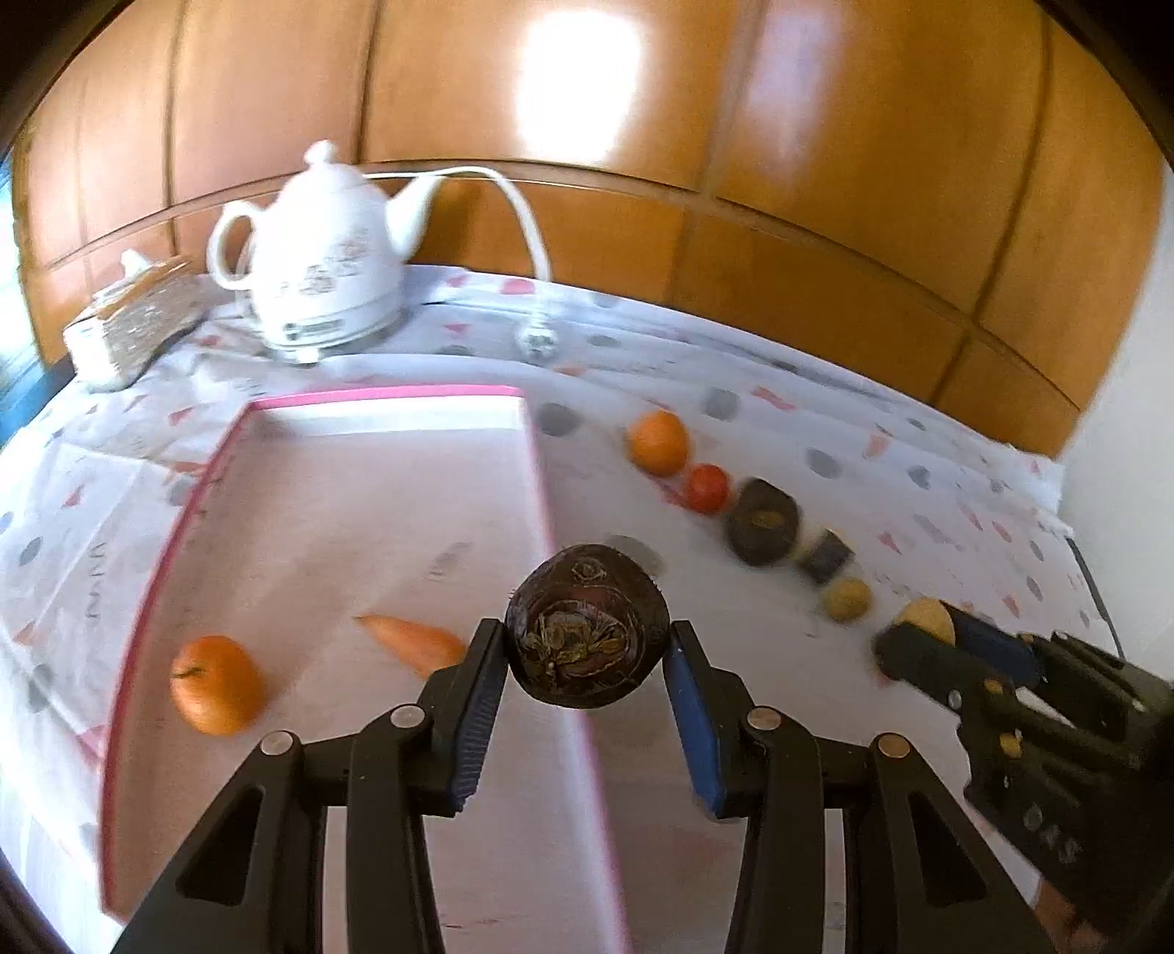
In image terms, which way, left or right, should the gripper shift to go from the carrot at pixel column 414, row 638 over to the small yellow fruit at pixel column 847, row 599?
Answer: right
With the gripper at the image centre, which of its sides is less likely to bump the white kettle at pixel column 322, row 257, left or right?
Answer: right
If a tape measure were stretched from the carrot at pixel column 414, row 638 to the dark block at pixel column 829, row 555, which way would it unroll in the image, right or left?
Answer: right
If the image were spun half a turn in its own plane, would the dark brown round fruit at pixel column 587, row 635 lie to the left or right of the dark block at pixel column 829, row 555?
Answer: right
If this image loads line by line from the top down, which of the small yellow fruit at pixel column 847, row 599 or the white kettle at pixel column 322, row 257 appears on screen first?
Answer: the white kettle
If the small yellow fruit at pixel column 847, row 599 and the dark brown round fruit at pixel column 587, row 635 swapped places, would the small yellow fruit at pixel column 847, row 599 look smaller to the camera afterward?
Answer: no
